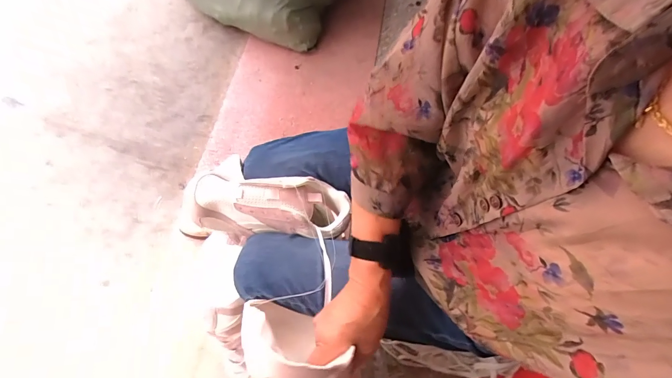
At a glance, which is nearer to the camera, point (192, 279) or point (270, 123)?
point (192, 279)

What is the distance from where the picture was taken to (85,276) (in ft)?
3.296

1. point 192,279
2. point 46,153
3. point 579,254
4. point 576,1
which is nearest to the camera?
point 576,1

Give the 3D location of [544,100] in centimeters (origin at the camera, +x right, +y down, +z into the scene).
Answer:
(12.7, -5.4, 19.9)

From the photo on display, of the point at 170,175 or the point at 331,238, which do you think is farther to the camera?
the point at 170,175

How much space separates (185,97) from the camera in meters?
1.221

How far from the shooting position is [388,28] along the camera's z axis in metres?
1.378

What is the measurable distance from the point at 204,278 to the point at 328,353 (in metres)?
0.654

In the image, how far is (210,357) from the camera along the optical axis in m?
0.805

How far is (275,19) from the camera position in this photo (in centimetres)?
116.6

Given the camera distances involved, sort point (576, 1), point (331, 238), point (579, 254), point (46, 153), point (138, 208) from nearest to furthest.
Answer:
point (576, 1) → point (579, 254) → point (331, 238) → point (138, 208) → point (46, 153)

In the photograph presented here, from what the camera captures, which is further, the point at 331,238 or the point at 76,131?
the point at 76,131

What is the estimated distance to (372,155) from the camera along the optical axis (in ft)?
1.088

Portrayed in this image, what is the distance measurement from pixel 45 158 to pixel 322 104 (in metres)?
0.976

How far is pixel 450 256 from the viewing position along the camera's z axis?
1.163 feet

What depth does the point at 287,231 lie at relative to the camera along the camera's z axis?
0.486 m

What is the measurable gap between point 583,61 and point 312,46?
121.6 cm

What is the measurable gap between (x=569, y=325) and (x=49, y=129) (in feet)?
5.122

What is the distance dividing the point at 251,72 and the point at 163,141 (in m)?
0.414

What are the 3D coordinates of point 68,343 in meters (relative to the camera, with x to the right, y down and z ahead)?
(-0.792, 0.458, 0.970)

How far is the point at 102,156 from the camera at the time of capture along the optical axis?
1.110 metres

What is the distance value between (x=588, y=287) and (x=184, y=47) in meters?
1.507

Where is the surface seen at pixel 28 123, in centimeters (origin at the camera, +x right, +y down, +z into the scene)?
(-112.5, -24.0, 119.8)
